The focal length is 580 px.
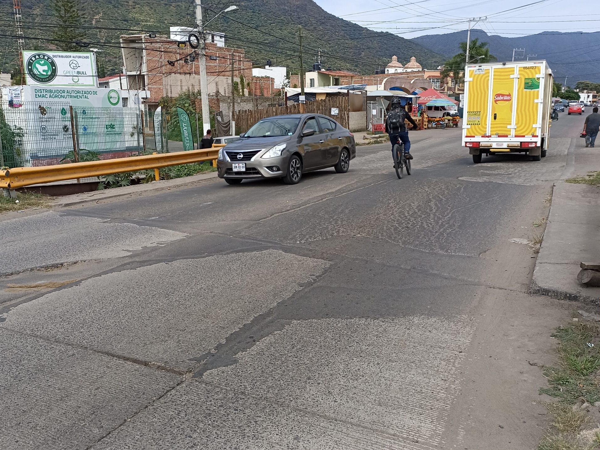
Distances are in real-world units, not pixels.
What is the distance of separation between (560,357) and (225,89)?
6113cm

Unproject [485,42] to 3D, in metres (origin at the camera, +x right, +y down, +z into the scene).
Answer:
(23.64, -23.20, 73.74)

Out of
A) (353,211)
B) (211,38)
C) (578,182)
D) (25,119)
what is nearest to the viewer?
(353,211)

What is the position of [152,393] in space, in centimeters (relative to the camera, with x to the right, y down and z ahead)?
(-96, 109, 372)

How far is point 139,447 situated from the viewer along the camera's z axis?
3140 millimetres

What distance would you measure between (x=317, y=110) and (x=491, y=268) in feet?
92.1

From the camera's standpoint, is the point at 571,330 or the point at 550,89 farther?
the point at 550,89

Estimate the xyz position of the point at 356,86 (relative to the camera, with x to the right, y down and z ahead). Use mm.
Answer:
(5182, -12816, 53302)

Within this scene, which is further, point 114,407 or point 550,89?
point 550,89

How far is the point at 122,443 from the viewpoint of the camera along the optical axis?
3.17m

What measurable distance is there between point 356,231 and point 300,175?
221 inches

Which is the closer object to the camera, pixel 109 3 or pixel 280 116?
pixel 280 116

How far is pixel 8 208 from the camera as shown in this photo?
1108 cm

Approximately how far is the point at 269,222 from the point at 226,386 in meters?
5.28

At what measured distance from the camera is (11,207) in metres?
11.1

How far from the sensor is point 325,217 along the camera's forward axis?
9.27 metres

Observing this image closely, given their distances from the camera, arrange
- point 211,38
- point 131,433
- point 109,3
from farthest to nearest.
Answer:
point 109,3, point 211,38, point 131,433

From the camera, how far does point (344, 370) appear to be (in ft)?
13.4

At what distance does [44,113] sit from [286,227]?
13.0 metres

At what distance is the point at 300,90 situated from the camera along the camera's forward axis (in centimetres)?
4772

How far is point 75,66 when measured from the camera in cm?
2475

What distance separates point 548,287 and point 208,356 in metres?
3.45

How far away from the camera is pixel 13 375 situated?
3967mm
